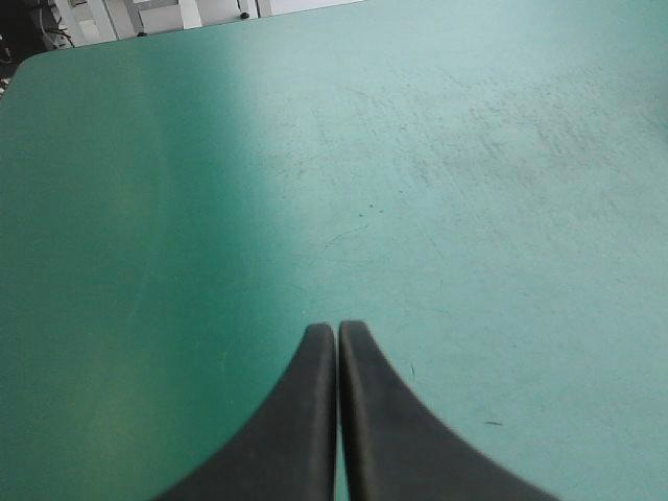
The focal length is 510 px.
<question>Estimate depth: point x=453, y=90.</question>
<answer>19 inches</answer>
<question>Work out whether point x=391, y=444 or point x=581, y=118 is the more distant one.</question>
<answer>point x=581, y=118</answer>
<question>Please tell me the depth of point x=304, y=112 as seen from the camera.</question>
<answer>19 inches</answer>
